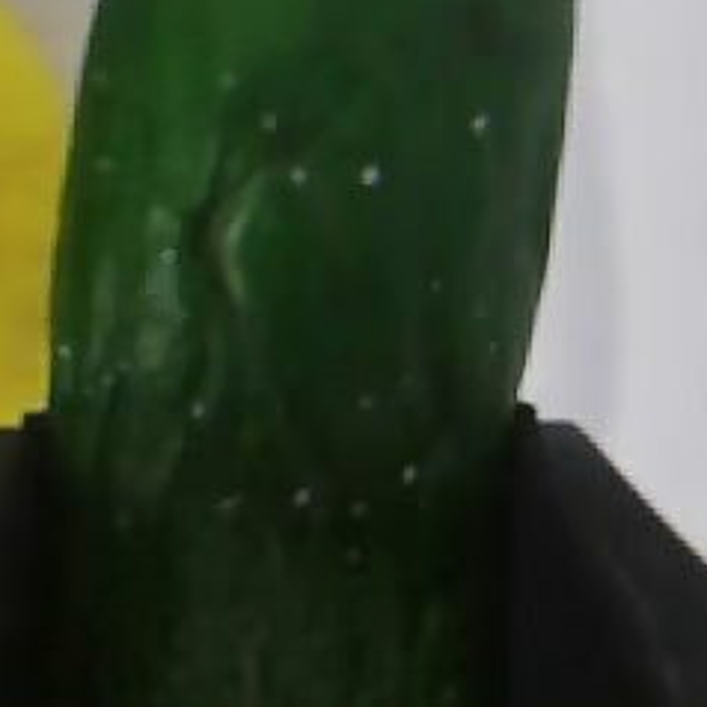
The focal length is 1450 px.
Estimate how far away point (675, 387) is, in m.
0.19
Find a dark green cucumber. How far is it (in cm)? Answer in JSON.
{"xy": [325, 93], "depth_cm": 9.9}
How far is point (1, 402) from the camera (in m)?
0.21
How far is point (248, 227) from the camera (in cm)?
9.9
